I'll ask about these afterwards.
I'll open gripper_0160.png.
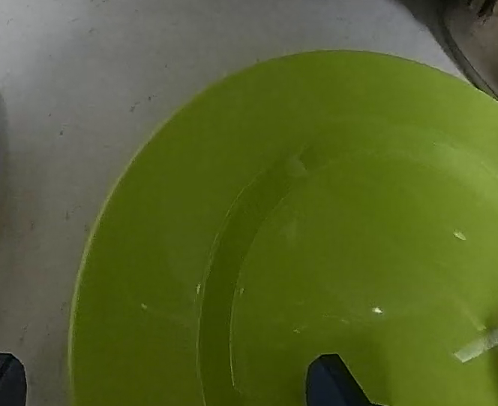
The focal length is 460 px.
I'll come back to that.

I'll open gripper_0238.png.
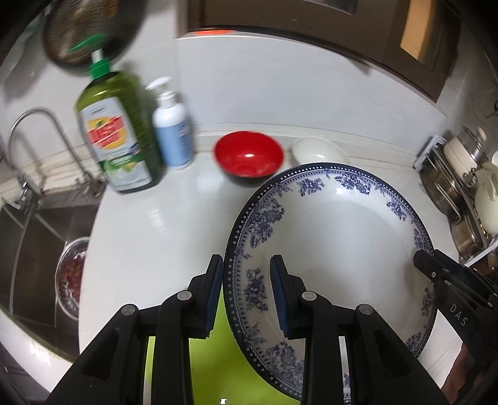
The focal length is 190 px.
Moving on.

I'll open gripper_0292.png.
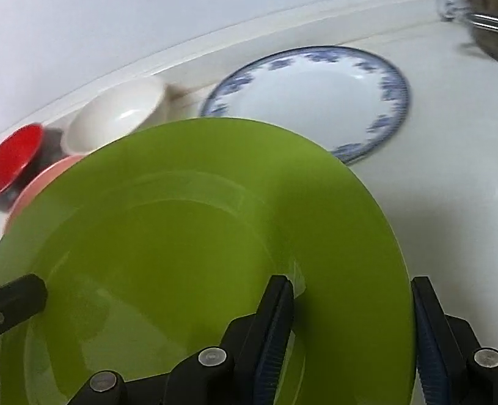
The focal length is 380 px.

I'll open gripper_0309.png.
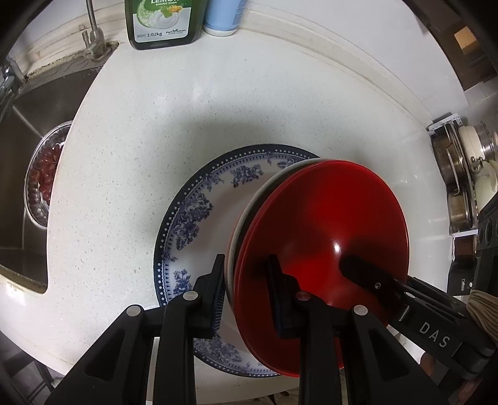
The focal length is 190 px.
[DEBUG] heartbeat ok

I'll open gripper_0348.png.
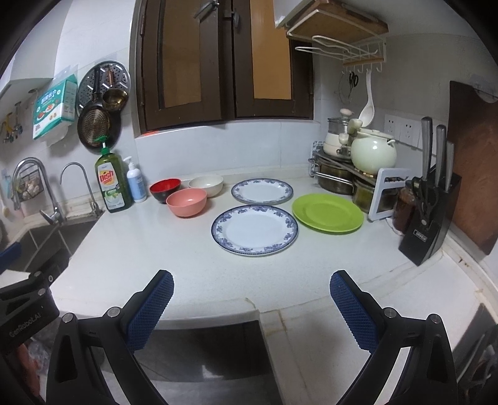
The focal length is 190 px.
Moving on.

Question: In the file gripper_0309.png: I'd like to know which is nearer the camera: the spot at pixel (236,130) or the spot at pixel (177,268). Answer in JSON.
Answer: {"value": "spot at pixel (177,268)"}

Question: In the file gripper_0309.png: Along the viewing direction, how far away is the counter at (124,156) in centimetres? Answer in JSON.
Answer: {"value_cm": 15.1}

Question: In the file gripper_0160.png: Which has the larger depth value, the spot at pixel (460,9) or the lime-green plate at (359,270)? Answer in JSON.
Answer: {"value": "spot at pixel (460,9)"}

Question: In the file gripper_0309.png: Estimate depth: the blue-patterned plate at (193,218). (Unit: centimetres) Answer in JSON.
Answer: {"value_cm": 13.9}

